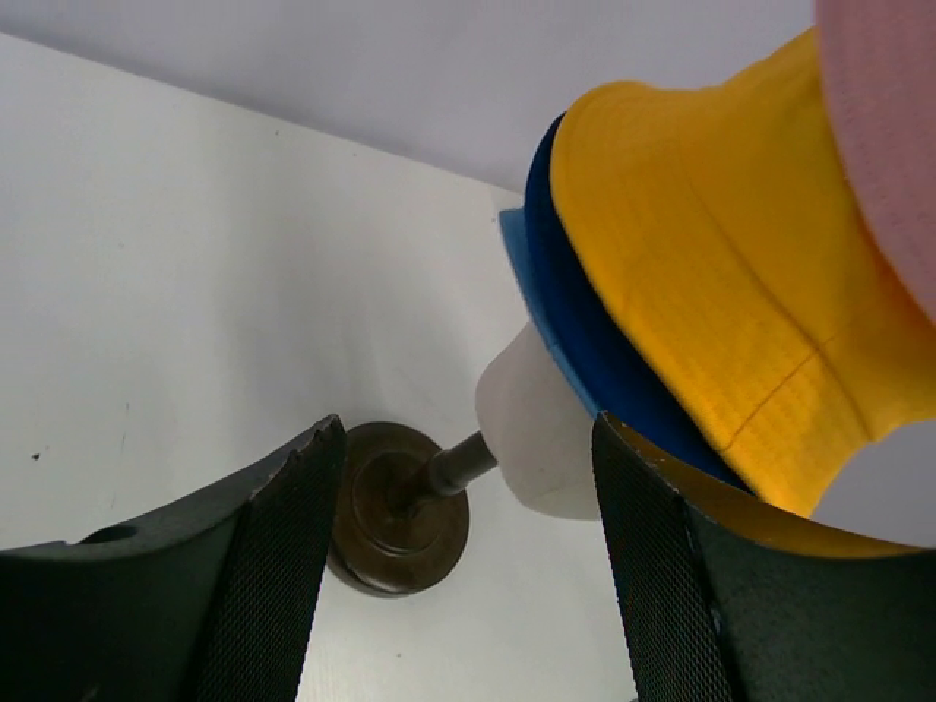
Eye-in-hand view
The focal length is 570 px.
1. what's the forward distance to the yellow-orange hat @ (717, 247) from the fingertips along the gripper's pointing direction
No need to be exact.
7 cm or so.
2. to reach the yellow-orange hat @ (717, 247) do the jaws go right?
yes
